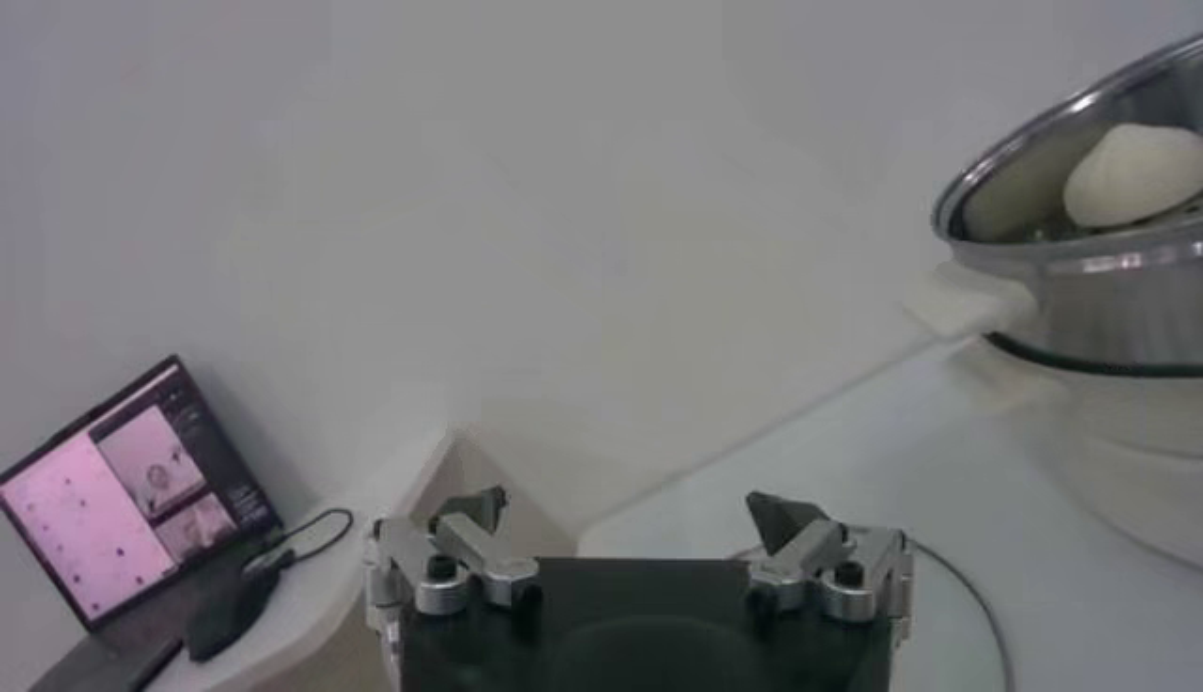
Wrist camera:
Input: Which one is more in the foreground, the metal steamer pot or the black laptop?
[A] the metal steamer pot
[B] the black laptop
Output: [A] the metal steamer pot
